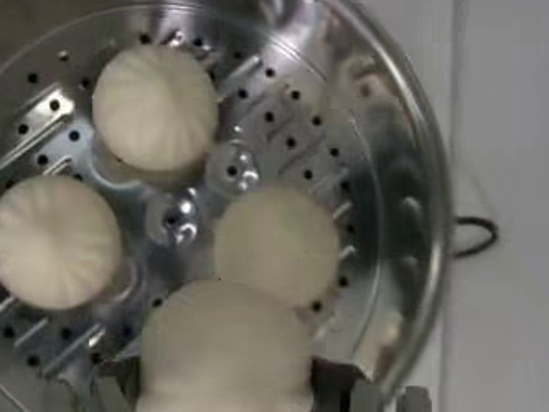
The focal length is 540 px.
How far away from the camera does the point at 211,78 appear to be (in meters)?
0.358

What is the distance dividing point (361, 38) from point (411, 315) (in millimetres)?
156

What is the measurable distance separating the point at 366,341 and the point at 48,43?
27.1 cm

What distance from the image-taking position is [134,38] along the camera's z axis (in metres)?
0.348

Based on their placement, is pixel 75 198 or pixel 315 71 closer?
pixel 75 198

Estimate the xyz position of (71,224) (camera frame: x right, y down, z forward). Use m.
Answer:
(-0.108, 0.010, 0.276)

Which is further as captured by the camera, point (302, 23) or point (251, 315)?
point (302, 23)

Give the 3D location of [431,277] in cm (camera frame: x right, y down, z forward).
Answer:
(8.2, 3.9, 30.1)

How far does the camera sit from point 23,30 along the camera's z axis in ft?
1.022

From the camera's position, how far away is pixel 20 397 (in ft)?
0.947

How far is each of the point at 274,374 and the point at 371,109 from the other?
7.45 inches

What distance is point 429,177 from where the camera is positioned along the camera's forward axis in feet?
1.027

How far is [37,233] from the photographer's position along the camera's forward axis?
26.8 cm

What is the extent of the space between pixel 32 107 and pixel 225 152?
12.5 centimetres

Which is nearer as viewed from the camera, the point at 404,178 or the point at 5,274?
the point at 5,274

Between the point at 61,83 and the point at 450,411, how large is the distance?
0.440 metres

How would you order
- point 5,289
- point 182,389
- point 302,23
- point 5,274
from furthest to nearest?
point 302,23 > point 5,289 > point 5,274 > point 182,389

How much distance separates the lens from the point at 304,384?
21.7cm

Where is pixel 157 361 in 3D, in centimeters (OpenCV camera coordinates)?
(-4.8, 6.4, 21.3)

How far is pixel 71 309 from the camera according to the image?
30.9cm

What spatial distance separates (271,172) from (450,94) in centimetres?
29.8

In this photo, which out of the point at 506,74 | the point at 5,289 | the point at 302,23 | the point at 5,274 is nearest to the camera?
the point at 5,274

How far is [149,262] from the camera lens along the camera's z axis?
326 millimetres
